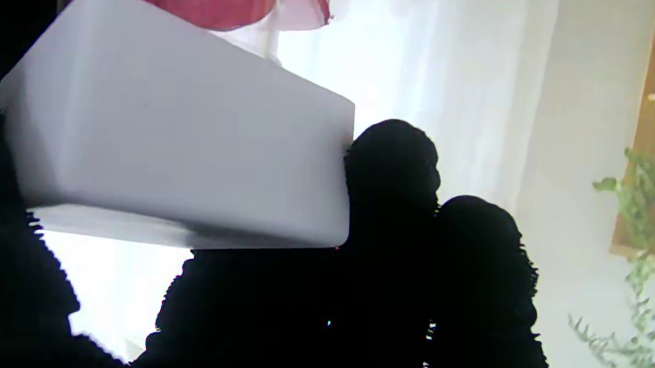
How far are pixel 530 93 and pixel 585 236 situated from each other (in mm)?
116

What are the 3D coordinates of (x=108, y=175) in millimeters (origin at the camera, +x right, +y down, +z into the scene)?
(-35, -2, 73)

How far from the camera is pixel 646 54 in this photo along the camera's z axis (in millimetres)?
390

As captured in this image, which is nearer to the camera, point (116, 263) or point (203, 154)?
point (203, 154)

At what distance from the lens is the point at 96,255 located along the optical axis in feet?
1.72

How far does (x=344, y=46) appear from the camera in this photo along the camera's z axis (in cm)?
45.3

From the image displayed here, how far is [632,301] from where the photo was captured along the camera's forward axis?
0.39 meters

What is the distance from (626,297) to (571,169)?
0.332 feet

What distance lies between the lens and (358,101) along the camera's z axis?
447 millimetres

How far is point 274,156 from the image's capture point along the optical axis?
100mm

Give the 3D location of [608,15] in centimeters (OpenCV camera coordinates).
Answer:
(20.5, -12.5, 40.0)

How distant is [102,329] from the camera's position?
1.685 feet

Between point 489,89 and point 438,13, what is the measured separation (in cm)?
7.9

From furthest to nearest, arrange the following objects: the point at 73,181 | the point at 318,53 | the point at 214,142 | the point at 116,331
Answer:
the point at 116,331
the point at 318,53
the point at 214,142
the point at 73,181

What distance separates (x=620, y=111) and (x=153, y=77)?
394 mm

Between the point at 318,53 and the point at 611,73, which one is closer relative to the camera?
the point at 611,73

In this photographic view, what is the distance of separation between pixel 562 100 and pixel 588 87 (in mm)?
19

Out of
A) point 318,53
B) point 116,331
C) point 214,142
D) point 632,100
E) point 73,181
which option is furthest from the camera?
point 116,331

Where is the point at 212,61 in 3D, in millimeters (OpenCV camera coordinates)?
(-23, -24, 91)

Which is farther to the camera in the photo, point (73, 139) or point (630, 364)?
point (630, 364)

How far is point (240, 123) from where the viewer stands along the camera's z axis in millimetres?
94

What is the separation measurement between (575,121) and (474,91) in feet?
0.25

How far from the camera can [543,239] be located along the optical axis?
39.9 centimetres
